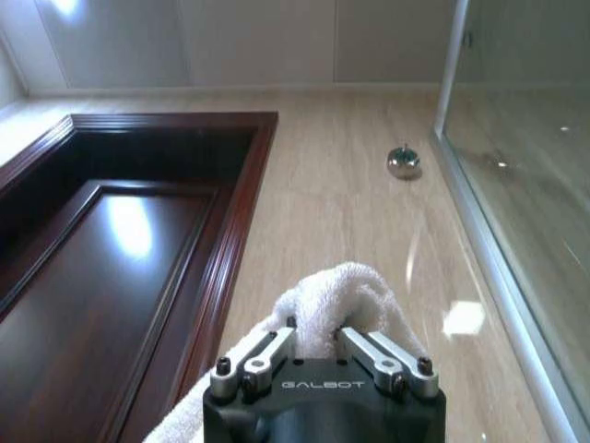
What's the distance from my viewpoint to the spot at <362, 211>?
=> 29.3 inches
What distance separates the spot at <331, 245> from the camera?
=> 26.7 inches
I'm trying to tell which is farther from the camera, the spot at <383, 127> or the spot at <203, 35>.
=> the spot at <203, 35>
Distance of the spot at <407, 198> from the lens?
=> 30.2 inches
What's the range from the camera to the spot at <489, 152>?
=> 28.5 inches
Roughly how far is the spot at <407, 198> from the spot at <331, 245> in the actual scene?
=> 9.4 inches
Give the 3D distance separating the spot at <383, 127> and the spot at <218, 185>.
=> 23.1 inches
How far off is the spot at <218, 185> from whoever took this picture?
=> 41.0 inches
